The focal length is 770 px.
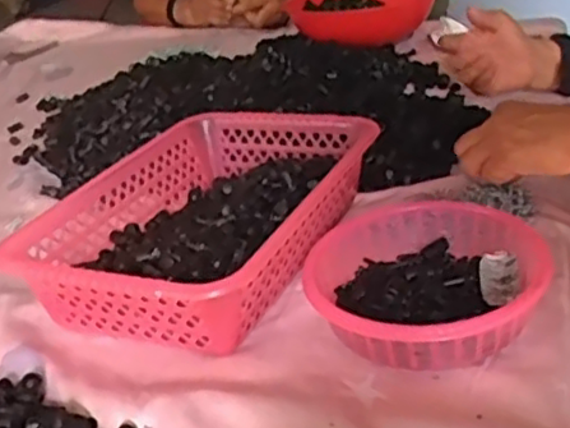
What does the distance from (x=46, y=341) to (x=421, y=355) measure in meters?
0.28

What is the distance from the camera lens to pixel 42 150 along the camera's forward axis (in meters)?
0.94

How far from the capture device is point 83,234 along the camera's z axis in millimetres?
644

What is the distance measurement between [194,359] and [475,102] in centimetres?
49.9

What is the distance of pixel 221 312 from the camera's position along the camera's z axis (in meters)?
0.51

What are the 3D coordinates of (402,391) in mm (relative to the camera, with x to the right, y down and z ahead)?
(75, 113, 488)

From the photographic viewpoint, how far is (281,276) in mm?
582

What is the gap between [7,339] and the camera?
23.51 inches

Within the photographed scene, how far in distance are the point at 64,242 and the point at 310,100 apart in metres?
0.40

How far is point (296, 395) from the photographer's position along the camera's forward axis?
1.598 feet

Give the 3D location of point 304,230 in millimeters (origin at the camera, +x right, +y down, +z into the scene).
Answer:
(15, 13, 600)

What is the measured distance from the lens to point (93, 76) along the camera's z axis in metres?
1.22

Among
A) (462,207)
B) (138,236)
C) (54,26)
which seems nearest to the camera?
(462,207)

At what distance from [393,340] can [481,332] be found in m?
0.05

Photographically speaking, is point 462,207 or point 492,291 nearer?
point 492,291

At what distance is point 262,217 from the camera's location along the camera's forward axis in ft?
2.12

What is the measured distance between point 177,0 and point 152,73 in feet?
1.85

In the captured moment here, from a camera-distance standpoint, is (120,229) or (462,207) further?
(120,229)

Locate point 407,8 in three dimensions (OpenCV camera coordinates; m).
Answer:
(0.185, -0.311, 1.139)

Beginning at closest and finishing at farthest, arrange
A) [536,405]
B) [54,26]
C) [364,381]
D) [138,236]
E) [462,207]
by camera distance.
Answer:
[536,405] < [364,381] < [462,207] < [138,236] < [54,26]

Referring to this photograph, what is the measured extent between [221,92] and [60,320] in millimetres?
387

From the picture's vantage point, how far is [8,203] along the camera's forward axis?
2.660 ft
